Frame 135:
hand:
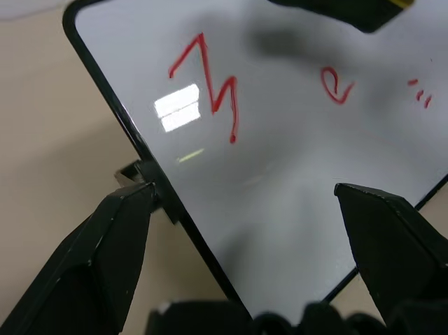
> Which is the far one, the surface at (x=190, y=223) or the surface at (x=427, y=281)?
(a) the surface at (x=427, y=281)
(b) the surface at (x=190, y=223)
(b) the surface at (x=190, y=223)
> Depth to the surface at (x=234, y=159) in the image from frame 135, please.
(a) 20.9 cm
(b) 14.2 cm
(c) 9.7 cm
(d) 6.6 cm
(b) 14.2 cm
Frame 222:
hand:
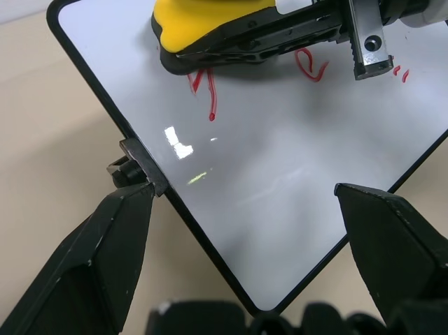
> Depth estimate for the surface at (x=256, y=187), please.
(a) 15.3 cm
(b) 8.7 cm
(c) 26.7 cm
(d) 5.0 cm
(a) 15.3 cm
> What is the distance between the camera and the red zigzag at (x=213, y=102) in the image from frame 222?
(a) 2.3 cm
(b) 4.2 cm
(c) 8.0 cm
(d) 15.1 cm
(d) 15.1 cm
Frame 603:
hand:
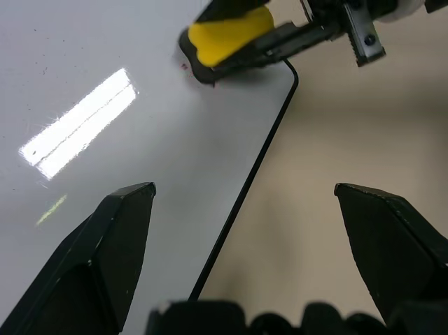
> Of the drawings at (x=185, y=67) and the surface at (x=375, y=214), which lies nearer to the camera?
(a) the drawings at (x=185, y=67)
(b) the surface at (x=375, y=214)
(b) the surface at (x=375, y=214)
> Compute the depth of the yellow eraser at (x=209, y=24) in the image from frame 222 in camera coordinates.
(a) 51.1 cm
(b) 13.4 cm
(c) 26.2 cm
(b) 13.4 cm
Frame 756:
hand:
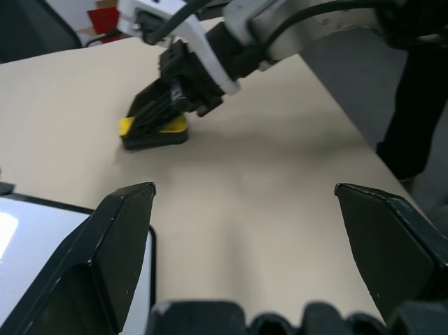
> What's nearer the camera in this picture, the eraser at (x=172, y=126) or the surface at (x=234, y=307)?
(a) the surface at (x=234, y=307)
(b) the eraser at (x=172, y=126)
(a) the surface at (x=234, y=307)
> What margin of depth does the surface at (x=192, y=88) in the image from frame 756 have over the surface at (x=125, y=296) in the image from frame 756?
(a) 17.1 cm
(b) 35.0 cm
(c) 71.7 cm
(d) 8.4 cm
(a) 17.1 cm
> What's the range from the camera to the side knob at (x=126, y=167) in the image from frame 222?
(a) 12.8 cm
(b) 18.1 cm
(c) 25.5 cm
(a) 12.8 cm
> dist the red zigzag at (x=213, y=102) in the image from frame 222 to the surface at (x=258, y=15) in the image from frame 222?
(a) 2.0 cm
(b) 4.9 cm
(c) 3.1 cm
(b) 4.9 cm
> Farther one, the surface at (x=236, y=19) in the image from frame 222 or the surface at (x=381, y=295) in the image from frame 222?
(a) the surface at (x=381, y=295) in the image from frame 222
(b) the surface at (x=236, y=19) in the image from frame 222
(b) the surface at (x=236, y=19) in the image from frame 222
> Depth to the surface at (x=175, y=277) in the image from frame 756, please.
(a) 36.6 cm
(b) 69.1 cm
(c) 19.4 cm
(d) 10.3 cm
(c) 19.4 cm
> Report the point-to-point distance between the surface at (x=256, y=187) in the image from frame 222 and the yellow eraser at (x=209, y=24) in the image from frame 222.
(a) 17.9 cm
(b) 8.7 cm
(b) 8.7 cm
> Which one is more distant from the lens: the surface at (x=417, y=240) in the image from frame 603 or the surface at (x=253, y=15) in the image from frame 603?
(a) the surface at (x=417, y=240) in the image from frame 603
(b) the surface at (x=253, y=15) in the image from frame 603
(b) the surface at (x=253, y=15) in the image from frame 603
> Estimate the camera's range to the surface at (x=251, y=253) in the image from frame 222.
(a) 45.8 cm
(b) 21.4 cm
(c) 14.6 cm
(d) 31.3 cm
(c) 14.6 cm
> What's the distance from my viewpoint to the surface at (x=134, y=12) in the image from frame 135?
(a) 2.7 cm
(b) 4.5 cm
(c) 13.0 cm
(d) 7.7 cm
(c) 13.0 cm
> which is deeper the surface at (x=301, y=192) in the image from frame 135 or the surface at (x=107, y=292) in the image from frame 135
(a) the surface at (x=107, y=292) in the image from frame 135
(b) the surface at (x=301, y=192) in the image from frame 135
(b) the surface at (x=301, y=192) in the image from frame 135
